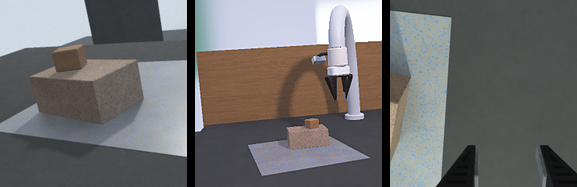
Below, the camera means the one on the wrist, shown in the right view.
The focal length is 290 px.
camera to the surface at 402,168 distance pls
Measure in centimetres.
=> I'd say 35.6 centimetres.
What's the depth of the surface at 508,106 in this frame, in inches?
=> Roughly 12.5 inches.
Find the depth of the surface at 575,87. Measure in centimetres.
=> Around 30.7 centimetres.
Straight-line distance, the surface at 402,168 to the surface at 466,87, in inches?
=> It comes to 5.4 inches.
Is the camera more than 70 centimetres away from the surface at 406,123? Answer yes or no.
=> no
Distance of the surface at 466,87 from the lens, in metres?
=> Close to 0.306 metres.
